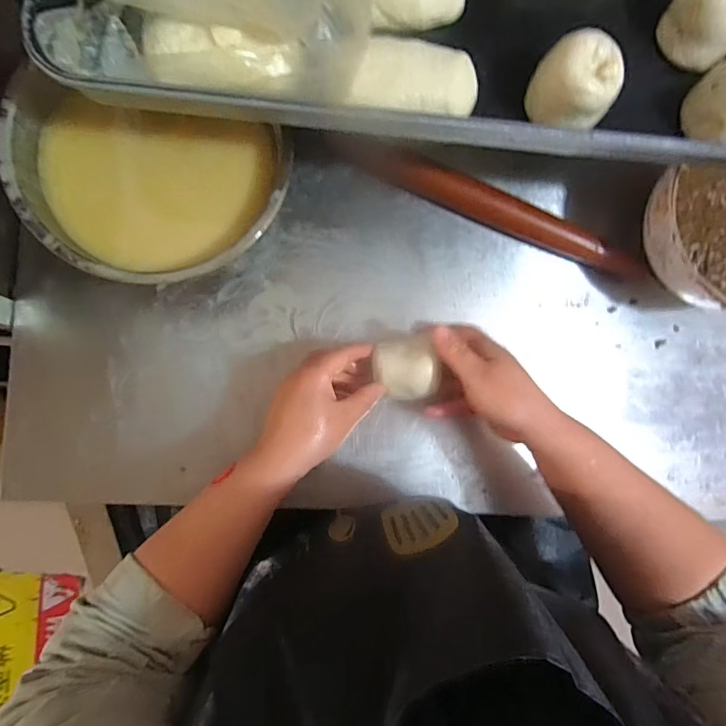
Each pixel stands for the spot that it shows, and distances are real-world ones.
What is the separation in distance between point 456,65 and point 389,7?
0.065 metres

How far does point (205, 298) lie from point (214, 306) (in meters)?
0.011

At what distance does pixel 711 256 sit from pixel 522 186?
0.192 meters

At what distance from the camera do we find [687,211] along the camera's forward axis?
47.6 centimetres

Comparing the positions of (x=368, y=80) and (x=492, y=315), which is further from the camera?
(x=492, y=315)

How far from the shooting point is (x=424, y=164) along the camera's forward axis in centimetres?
47.7

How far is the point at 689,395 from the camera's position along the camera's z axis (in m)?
0.503

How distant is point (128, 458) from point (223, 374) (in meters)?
0.117

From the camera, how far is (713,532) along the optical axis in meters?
0.334

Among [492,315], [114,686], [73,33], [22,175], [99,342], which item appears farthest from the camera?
[492,315]

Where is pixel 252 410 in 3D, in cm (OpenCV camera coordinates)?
(-10.6, 4.6, 43.8)

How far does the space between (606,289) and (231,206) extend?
0.382m

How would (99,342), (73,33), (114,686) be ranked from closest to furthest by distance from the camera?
(114,686) < (73,33) < (99,342)

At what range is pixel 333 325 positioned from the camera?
45.6 cm

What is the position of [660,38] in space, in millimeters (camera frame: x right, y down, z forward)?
(235, -257, 399)

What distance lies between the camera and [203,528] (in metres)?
0.326

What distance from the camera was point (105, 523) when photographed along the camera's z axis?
0.467 meters

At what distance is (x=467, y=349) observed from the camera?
0.385 metres

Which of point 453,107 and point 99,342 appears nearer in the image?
point 453,107

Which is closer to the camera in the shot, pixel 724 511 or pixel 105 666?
pixel 105 666

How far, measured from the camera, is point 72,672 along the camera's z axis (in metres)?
0.263

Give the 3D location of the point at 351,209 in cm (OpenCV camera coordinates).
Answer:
(-1.3, -15.1, 46.9)

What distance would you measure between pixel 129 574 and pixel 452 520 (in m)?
0.226
